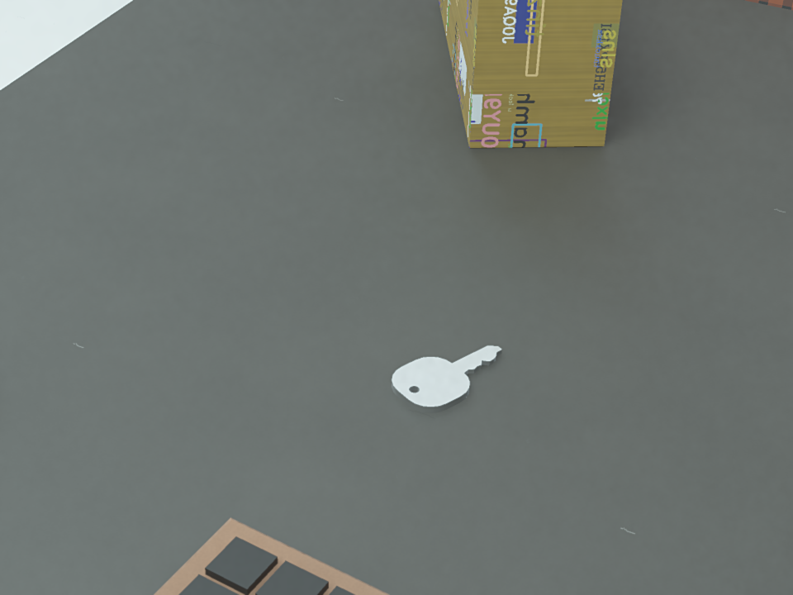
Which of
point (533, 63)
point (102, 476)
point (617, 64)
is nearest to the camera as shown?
point (102, 476)

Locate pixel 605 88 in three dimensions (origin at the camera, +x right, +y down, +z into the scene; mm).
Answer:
(97, -97, 671)

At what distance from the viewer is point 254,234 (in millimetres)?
624

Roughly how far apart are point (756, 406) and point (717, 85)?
0.255 metres

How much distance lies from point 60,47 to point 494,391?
5.682 ft

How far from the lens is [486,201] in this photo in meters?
0.650

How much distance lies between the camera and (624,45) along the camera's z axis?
0.778 meters

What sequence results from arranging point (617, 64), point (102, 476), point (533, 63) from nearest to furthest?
point (102, 476)
point (533, 63)
point (617, 64)

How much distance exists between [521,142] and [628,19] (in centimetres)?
15.9

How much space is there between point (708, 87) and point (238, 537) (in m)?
0.399

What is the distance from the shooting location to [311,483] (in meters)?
0.502

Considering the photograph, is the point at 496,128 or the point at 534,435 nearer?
the point at 534,435

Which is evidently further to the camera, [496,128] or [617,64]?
[617,64]

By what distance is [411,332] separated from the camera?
1.874ft

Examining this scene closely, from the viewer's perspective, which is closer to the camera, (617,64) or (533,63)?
(533,63)

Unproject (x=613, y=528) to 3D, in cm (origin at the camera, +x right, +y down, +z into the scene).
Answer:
(7.3, 7.8, 48.8)

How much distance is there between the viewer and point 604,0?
0.645 meters

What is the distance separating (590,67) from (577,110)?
0.074 feet

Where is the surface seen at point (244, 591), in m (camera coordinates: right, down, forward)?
(-0.046, 0.089, 0.441)

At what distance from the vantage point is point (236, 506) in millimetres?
491

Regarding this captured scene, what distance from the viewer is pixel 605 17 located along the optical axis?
0.650 m

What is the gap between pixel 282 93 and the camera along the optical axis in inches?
28.57
